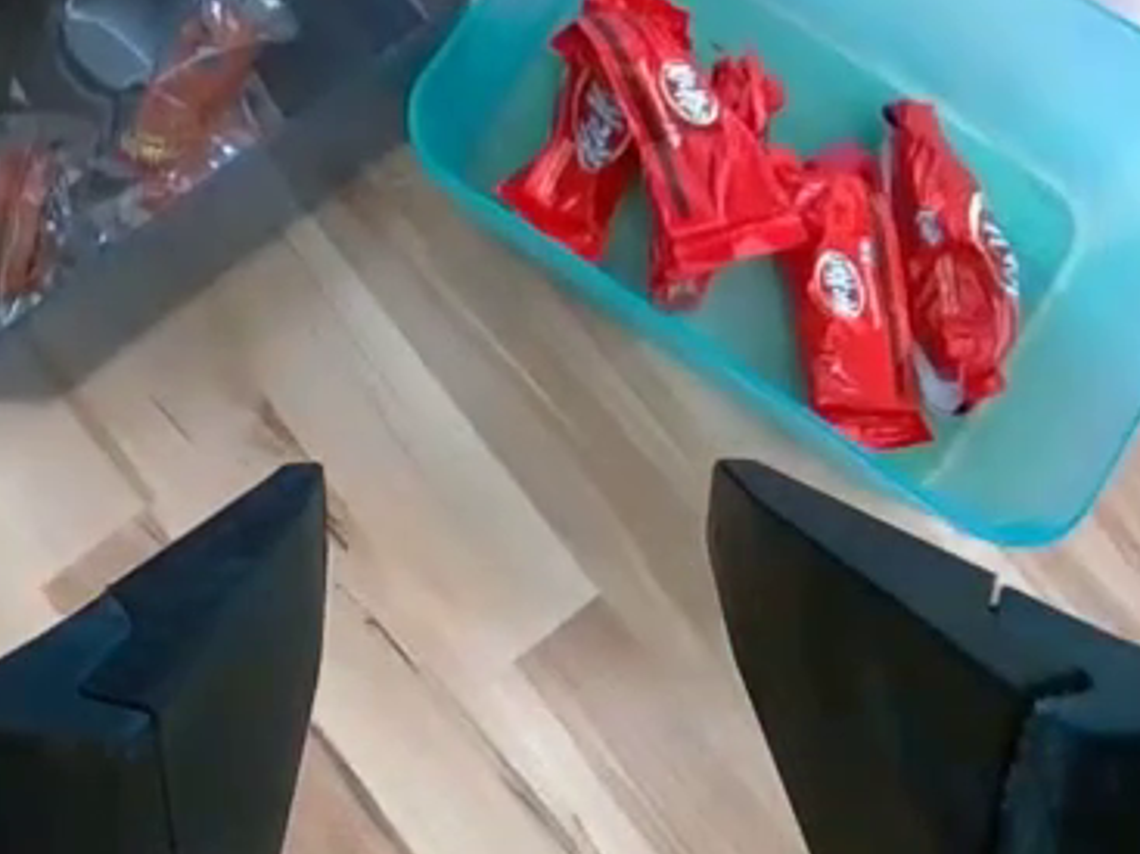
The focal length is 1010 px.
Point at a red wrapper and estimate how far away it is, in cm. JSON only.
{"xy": [964, 287], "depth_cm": 27.7}
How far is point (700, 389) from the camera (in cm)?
30.0
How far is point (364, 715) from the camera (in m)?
0.29
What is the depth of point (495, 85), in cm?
29.5
